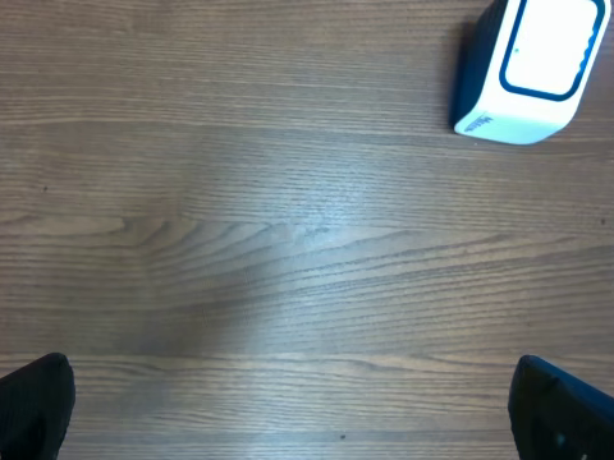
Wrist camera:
**Does the hand have to go higher or lower in its camera image to point at the white barcode scanner at (537,36)?**
up

**how much to nudge the hand left or right for the white barcode scanner at (537,36)
(Unit: cm)**
right 20.6 centimetres

**What's the z-distance of the white barcode scanner at (537,36) from the camera in cm?**
roughly 33.8 centimetres

